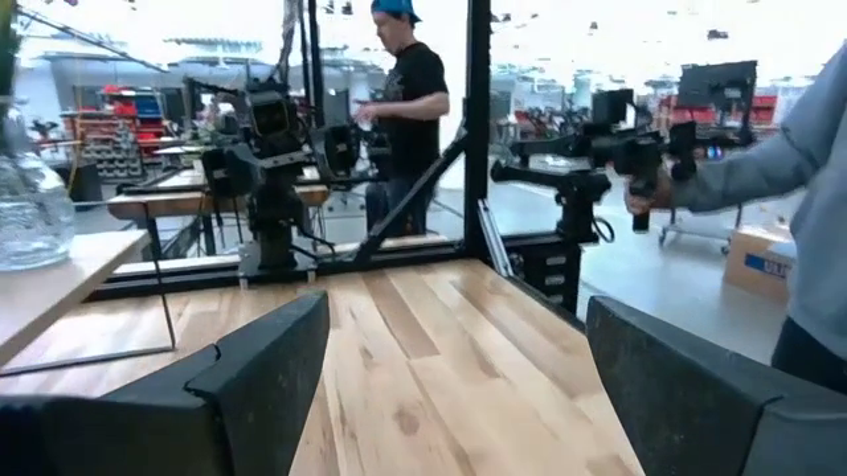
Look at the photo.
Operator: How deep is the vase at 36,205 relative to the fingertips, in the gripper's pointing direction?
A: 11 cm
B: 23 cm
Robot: B
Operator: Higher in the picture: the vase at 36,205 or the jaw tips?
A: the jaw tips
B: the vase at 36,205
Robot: B
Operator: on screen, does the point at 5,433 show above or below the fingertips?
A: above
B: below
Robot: B
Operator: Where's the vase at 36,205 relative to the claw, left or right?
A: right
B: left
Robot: B
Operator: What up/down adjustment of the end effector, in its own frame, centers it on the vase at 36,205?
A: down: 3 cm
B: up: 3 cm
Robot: A
